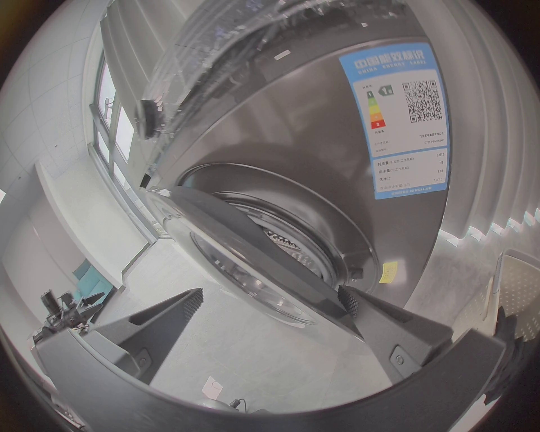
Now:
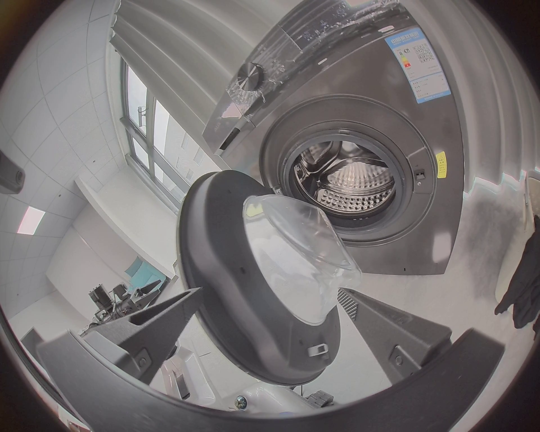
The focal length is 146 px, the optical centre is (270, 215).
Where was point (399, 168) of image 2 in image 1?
[329, 264]
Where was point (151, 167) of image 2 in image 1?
[111, 163]
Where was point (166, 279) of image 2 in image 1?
[112, 290]
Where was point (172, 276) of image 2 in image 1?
[119, 286]
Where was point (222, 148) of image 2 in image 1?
[143, 186]
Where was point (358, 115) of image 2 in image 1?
[274, 198]
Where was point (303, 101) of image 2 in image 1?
[200, 165]
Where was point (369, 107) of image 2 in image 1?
[290, 191]
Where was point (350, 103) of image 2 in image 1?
[261, 180]
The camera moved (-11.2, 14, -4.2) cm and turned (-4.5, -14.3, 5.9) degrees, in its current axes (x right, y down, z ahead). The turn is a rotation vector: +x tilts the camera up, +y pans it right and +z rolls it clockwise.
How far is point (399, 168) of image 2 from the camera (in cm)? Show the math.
Same point in image 1: (329, 264)
Lens distortion: too large to triangulate
Depth ≈ 22.3 cm
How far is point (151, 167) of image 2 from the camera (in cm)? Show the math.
Same point in image 1: (111, 163)
Lens distortion: too large to triangulate
Depth ≈ 254.5 cm
